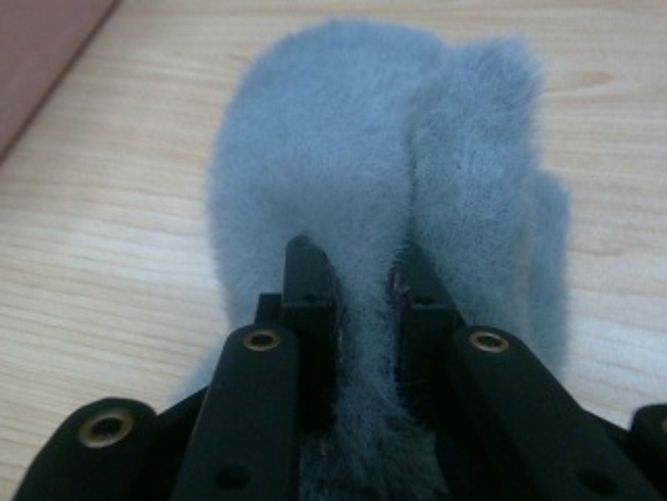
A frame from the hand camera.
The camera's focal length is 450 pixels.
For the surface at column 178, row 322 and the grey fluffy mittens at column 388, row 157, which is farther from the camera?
the surface at column 178, row 322
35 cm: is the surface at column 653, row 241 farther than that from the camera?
No
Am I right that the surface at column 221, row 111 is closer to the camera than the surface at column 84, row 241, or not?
No
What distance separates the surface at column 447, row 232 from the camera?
It's about 10.3 cm away.
